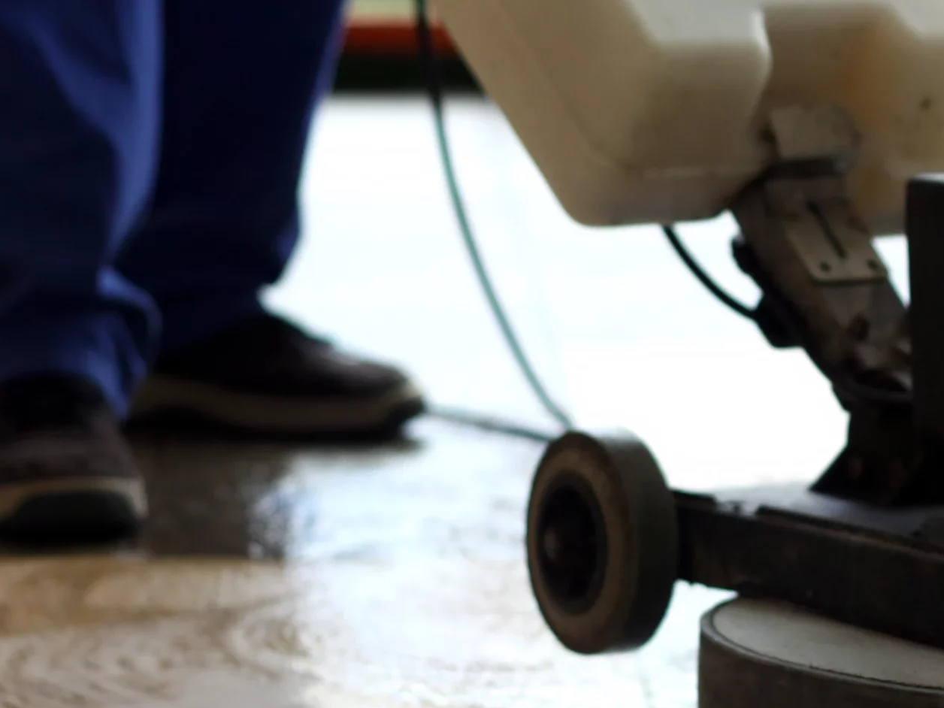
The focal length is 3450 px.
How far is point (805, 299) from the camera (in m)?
1.928
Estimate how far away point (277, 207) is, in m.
2.836
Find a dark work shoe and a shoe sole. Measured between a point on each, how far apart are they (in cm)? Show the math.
Dark work shoe: at (278, 387), depth ≈ 279.0 cm
Shoe sole: at (276, 410), depth ≈ 278.8 cm
Offset in the image plane ≈ 1.9 cm
Depth offset = 279.0 - 278.8 = 0.2 cm
Straight-line distance = √(offset in the image plane² + depth offset²) = √(1.9² + 0.2²) = 1.9 cm
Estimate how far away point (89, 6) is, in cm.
239.6
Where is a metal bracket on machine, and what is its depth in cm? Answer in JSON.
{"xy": [843, 310], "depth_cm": 191.7}
